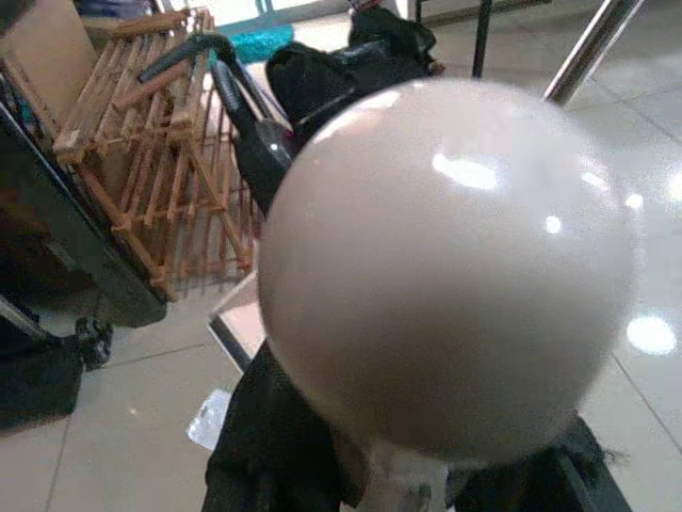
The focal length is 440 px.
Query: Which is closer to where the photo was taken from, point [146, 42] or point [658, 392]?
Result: Point [658, 392].
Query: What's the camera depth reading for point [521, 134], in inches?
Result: 2.1 inches.
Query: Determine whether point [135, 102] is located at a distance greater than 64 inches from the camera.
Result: No.
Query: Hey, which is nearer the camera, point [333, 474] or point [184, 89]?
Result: Point [333, 474].
